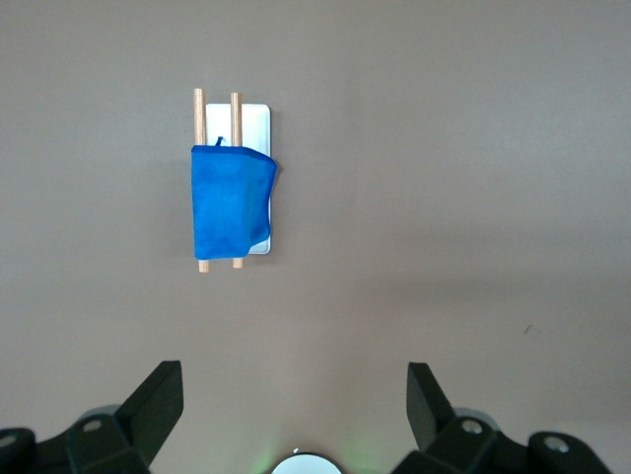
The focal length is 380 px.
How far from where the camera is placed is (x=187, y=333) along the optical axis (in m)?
0.679

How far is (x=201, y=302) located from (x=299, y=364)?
205mm

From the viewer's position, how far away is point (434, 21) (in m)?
0.581

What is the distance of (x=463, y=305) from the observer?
653mm

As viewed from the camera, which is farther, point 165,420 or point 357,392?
point 357,392

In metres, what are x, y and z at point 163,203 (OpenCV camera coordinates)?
(-0.263, -0.063, 0.644)

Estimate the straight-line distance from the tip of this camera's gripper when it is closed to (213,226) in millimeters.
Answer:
387

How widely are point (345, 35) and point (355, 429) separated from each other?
67.3 centimetres

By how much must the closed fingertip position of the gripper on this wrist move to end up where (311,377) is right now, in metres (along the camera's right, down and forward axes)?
(-0.003, 0.182, 0.520)

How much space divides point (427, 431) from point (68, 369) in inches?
30.73

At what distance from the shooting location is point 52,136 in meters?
0.630

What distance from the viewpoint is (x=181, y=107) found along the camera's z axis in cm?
61.7

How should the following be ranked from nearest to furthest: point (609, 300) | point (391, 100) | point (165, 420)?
point (165, 420), point (391, 100), point (609, 300)

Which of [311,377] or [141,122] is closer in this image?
[141,122]

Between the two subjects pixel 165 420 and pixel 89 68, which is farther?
pixel 89 68

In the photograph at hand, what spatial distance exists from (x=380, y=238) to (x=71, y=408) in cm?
65.4

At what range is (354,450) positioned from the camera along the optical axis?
27.77 inches

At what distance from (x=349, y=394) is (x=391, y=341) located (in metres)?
0.126

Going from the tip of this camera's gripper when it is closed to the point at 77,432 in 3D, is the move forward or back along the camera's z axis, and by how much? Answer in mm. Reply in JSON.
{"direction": "back", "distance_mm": 61}

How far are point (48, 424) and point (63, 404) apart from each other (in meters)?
0.052

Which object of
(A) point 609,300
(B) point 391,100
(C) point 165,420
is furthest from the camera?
(A) point 609,300

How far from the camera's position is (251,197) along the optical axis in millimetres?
558

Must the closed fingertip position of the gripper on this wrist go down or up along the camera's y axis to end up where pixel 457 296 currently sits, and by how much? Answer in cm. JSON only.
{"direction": "down", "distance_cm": 3.2}

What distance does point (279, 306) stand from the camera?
665 mm

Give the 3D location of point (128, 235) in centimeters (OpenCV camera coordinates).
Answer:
(-32.7, -1.0, 65.4)

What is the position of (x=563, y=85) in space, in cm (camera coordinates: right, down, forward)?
(38.1, -24.2, 59.0)

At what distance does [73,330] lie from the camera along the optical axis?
685 mm
